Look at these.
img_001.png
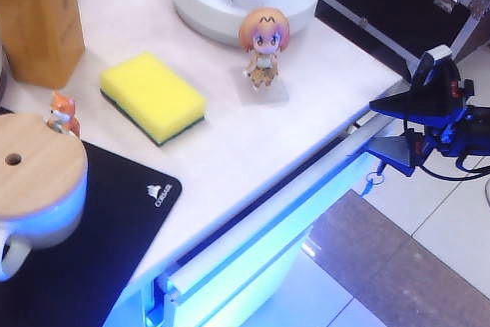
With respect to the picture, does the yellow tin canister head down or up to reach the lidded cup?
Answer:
down
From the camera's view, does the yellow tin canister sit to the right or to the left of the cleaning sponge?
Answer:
left
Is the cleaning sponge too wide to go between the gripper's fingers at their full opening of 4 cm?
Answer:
Yep
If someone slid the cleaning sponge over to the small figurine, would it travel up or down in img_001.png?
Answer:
up
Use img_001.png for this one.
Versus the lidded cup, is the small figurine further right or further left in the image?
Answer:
right
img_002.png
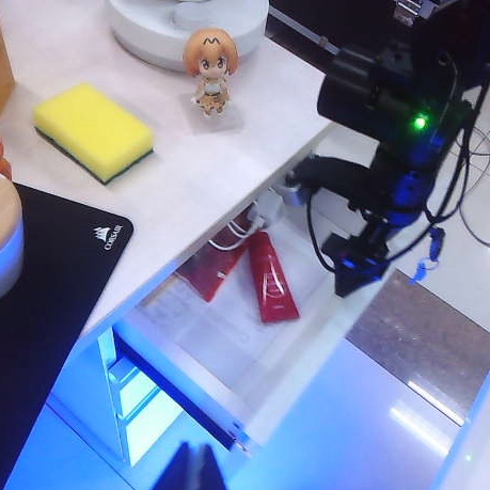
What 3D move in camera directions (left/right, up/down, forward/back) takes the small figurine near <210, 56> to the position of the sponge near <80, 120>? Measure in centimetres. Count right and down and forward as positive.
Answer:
(-12.7, +6.6, -0.8)
